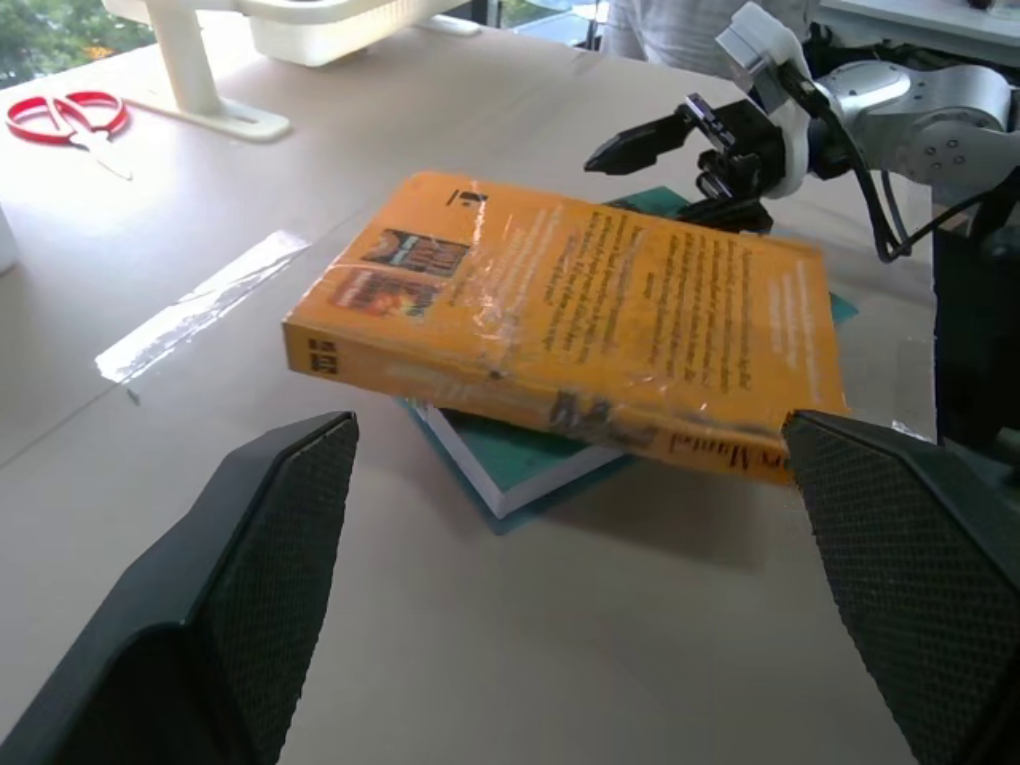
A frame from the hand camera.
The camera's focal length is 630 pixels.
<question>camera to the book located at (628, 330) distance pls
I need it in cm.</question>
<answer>27.1 centimetres</answer>
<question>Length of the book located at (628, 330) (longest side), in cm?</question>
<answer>22.5 centimetres</answer>
